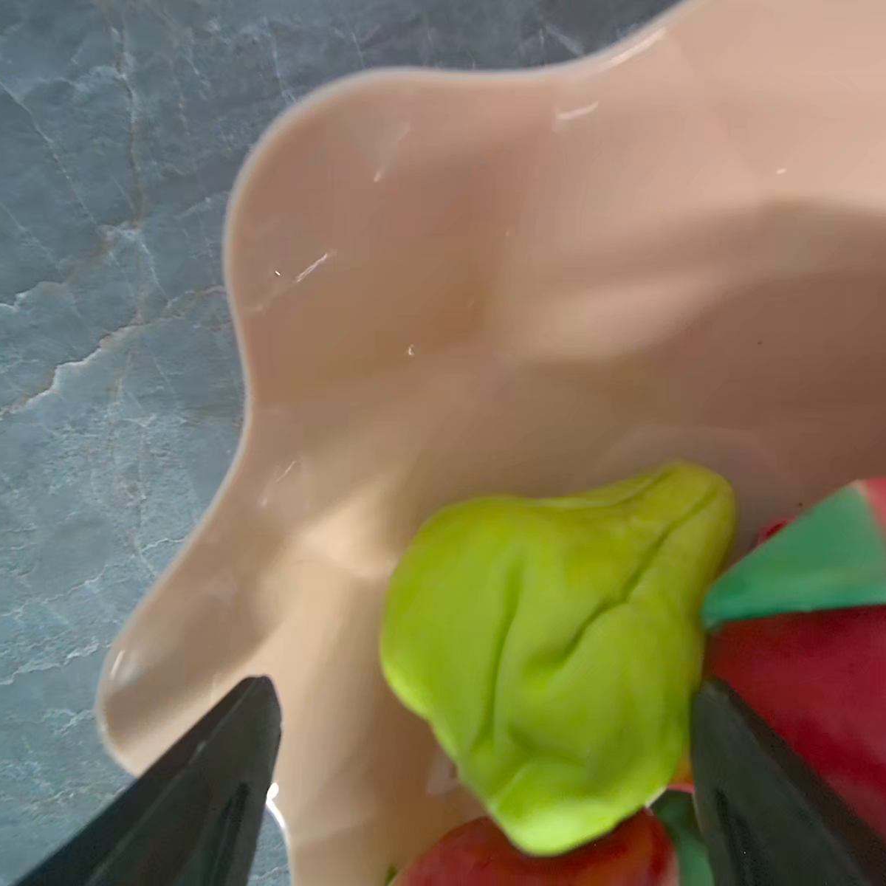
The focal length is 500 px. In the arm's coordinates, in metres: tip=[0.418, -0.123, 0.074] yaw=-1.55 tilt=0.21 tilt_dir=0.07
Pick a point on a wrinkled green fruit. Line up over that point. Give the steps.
Wrinkled green fruit: pixel (550, 652)
Spot straight below the gripper: (472, 714)
Gap right in the image ≈ 0.014 m
Gap up in the image ≈ 0.014 m
Image right, in the arm's axes = (cos(yaw), sin(yaw)) = (cos(-1.55), sin(-1.55)) = (0.021, -1.000)
Image up, in the arm's axes = (-sin(yaw), cos(yaw)) = (1.000, 0.021)
Move = gap right × image right + gap up × image up = 0.014 × (0.021, -1.000) + 0.014 × (1.000, 0.021) = (0.014, -0.014) m
New position = tip + move = (0.418, -0.123) + (0.014, -0.014) = (0.432, -0.137) m
Distance to move = √(0.014² + (-0.014)²) = 0.01980 m
Lined up already (within 0.02 m)? 0.01980 < 0.02, so yes
